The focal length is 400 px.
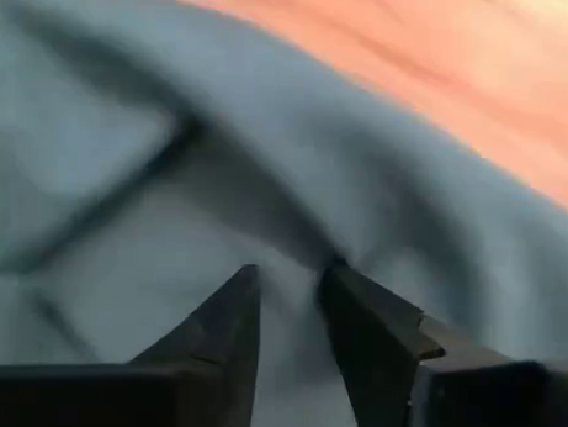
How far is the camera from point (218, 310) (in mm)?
76

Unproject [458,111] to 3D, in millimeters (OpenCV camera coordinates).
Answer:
(41, -24, 97)

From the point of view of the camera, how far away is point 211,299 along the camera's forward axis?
81mm

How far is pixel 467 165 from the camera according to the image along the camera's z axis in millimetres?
96

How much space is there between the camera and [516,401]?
0.043 m

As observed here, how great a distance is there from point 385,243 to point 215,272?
4.5 cm

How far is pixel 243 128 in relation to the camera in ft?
0.320

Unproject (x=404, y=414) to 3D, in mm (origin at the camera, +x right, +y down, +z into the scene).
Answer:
(20, 33, 68)

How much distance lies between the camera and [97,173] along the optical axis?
0.101 m

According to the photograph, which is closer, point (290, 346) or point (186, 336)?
point (186, 336)

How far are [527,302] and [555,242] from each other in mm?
16

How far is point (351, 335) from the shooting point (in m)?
0.091

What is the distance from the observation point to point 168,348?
62 mm

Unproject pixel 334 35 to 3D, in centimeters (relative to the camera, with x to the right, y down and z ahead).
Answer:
(1.2, -4.3, 9.7)

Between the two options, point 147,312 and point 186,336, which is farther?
point 147,312

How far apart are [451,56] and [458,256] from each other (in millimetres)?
47

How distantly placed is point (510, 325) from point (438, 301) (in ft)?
0.057

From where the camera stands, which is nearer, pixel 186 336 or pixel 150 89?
pixel 186 336

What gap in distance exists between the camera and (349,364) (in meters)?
0.094

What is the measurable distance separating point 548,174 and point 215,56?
8.5 cm

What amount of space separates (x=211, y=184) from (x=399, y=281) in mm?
55
